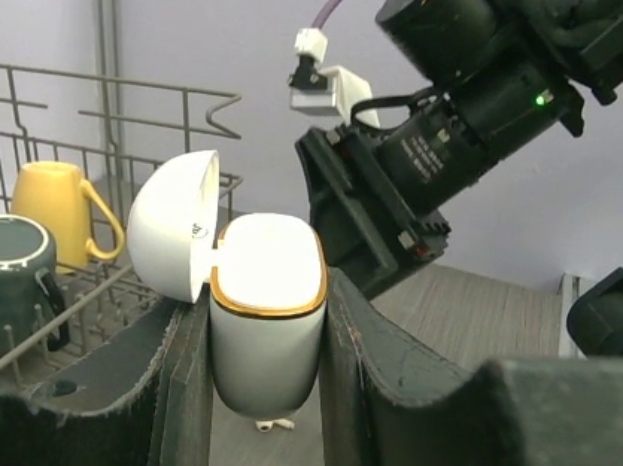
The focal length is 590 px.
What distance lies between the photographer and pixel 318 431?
0.492 metres

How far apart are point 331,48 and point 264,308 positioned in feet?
2.373

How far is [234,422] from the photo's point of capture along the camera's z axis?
49.1 centimetres

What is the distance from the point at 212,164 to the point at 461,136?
0.812 ft

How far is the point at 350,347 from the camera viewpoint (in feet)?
0.303

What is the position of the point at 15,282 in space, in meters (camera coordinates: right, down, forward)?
(-0.233, 0.039, 0.449)

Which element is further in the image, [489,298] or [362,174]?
[489,298]

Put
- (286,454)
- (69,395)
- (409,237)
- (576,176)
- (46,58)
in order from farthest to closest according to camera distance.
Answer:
(46,58)
(576,176)
(286,454)
(409,237)
(69,395)

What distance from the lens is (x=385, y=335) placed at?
0.321 feet

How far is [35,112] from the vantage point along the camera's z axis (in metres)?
0.822

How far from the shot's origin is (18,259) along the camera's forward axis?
45.3cm

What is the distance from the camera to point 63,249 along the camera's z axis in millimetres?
571

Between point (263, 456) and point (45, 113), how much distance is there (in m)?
0.627

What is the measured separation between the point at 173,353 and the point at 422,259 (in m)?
0.297

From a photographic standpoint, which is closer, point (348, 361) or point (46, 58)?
point (348, 361)

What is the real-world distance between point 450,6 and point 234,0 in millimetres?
575

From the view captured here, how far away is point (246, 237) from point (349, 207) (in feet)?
0.762

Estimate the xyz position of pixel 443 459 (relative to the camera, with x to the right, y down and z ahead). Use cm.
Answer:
(1.0, 1.8, 4.7)

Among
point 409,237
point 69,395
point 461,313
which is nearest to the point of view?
point 69,395

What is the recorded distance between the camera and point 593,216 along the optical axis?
2.420ft

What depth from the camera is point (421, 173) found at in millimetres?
353

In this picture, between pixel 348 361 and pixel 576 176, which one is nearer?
pixel 348 361

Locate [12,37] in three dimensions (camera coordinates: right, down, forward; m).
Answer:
(-0.403, -0.263, 0.754)
